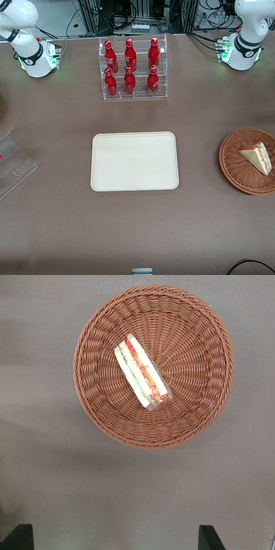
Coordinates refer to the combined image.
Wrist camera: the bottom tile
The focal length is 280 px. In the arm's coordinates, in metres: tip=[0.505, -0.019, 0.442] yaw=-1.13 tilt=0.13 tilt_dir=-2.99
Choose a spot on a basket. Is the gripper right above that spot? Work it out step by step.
Basket: pixel (115, 413)
Spot straight below the gripper: (140, 403)
Gap right in the image ≈ -0.050 m
Gap up in the image ≈ -0.019 m
Image right, in the arm's axes = (cos(yaw), sin(yaw)) = (cos(-1.13), sin(-1.13)) = (0.427, -0.904)
Image up, in the arm's axes = (-sin(yaw), cos(yaw)) = (0.904, 0.427)
Move = gap right · image right + gap up · image up = -0.050 · (0.427, -0.904) + (-0.019) · (0.904, 0.427) = (-0.039, 0.037) m
Target = tip + move = (0.505, -0.019) + (-0.039, 0.037) = (0.466, 0.018) m
Length of the move = √((-0.039)² + 0.037²) = 0.054 m
Lined up (within 0.02 m)? 0.054 ≥ 0.02, so no
